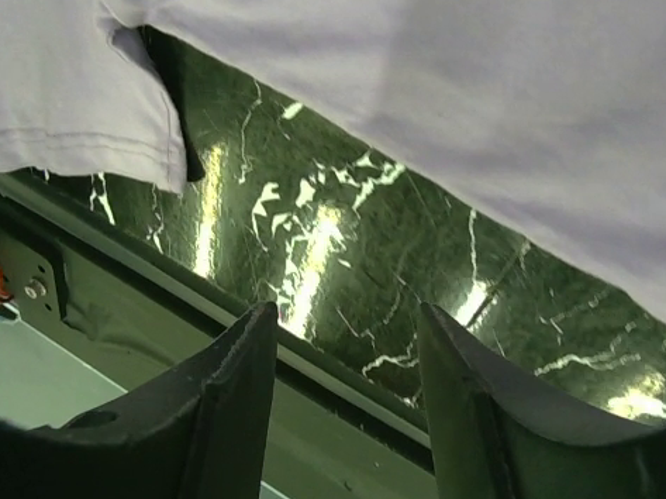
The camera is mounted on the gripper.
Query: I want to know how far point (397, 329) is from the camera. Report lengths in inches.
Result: Its depth is about 10.0 inches.
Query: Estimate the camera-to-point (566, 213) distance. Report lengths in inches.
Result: Looks like 7.1 inches.
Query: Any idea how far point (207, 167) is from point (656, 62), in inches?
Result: ~7.1 inches
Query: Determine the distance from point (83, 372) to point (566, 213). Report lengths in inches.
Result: About 15.5 inches apart.
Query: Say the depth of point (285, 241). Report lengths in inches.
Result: Roughly 10.1 inches.
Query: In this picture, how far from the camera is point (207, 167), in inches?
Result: I'd say 10.0 inches.
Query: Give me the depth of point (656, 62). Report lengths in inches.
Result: The camera is 5.7 inches from point (656, 62).
